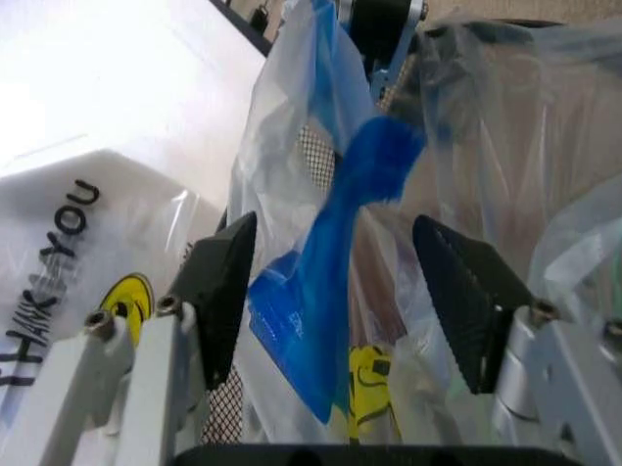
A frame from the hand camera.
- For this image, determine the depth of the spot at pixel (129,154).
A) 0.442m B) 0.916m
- A
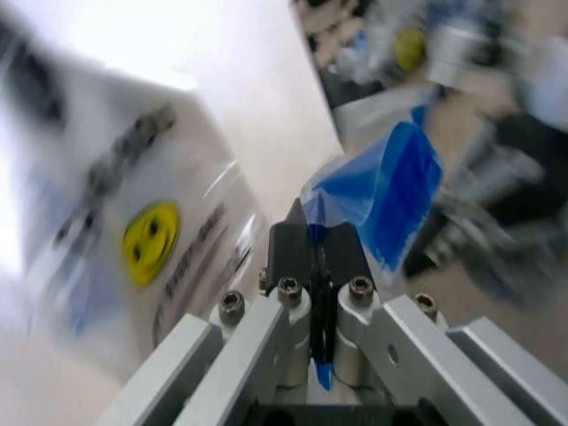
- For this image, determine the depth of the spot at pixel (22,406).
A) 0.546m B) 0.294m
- B
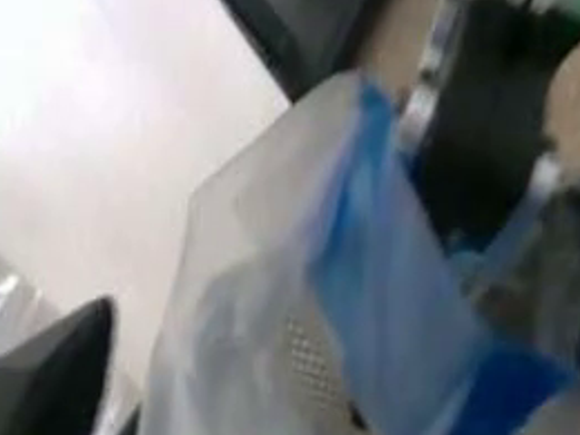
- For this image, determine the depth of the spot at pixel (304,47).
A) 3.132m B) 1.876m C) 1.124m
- C
